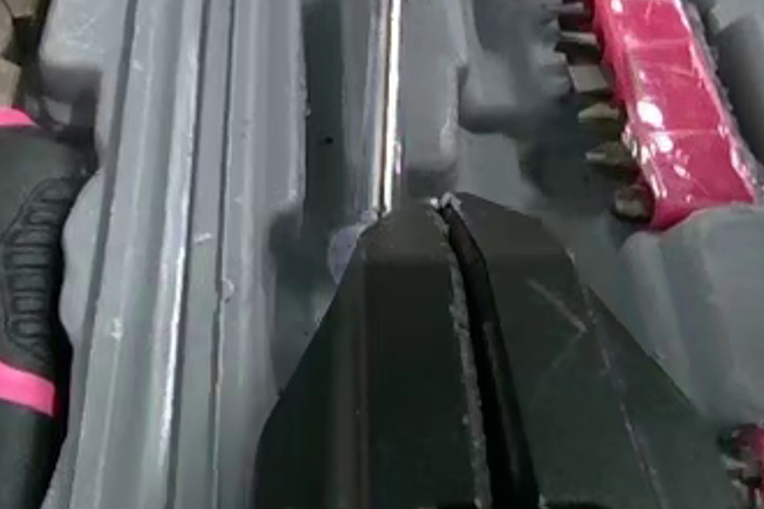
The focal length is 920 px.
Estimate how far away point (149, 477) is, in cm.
10.1
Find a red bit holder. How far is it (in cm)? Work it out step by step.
Location: (637, 54)
Edge pixels: (599, 124), (714, 74)
Size in the image = sqrt((714 - 599)**2 + (124 - 74)**2) = 125 px
True size ~ 2.0 cm
Depth = focal length * true size / size in the image = 920 * 2.0 / 125 = 14.7 cm
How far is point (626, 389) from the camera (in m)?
0.066
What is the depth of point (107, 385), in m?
0.106
